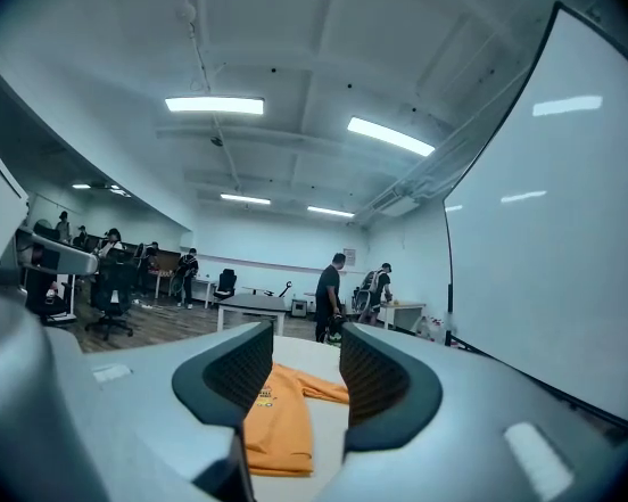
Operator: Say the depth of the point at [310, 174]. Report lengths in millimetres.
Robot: 3684 millimetres
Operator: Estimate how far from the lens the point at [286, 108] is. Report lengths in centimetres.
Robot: 214.5 centimetres
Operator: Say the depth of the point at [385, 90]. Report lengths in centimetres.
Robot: 170.6 centimetres
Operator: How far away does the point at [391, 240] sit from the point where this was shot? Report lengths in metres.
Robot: 4.522 metres
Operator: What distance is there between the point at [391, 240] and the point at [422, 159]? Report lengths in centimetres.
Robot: 268.4 centimetres
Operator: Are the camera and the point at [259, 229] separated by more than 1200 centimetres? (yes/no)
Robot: no
